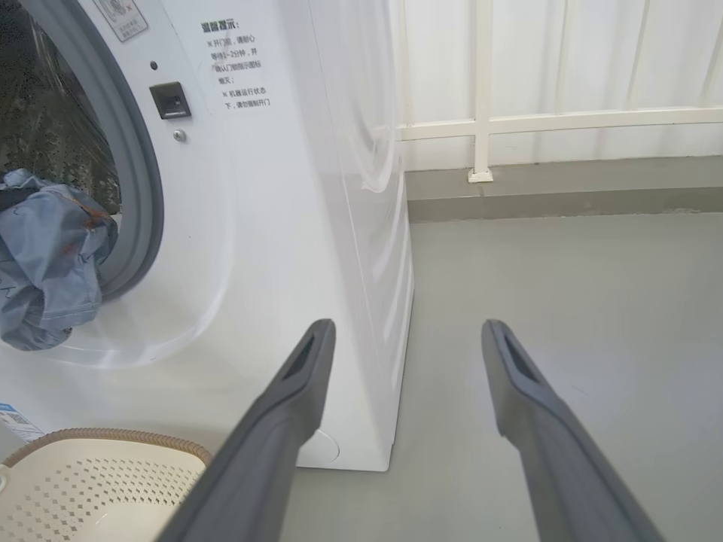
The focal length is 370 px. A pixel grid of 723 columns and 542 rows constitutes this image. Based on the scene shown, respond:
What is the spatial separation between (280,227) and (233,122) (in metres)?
0.071

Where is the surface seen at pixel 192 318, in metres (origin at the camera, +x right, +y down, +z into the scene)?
(-0.153, 0.044, 0.350)

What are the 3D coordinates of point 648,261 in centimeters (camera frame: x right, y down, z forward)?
(58.4, -1.9, 69.4)

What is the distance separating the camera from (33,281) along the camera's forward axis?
0.320 m

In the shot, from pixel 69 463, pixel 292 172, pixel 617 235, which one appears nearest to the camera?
pixel 292 172

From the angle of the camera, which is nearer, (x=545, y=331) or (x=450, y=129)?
(x=545, y=331)

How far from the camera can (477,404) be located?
1.691ft

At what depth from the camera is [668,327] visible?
0.554 meters

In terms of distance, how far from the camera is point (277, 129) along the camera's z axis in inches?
8.67

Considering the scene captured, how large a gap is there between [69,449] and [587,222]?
102.5cm

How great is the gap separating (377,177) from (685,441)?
1.626 feet

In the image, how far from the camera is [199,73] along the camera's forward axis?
0.210 m

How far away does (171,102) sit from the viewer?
24.1 cm

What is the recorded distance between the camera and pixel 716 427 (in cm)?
41.5

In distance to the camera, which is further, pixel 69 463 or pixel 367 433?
pixel 69 463

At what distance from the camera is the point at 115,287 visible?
1.151 feet

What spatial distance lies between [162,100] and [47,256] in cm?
17.4

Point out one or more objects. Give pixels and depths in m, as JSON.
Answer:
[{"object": "white railing", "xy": [593, 117], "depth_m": 0.826}]
